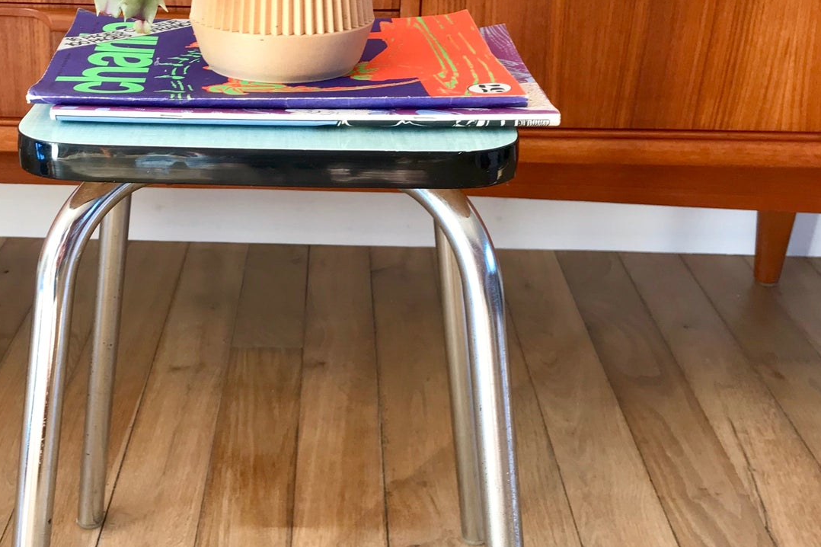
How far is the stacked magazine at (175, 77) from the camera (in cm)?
78.2
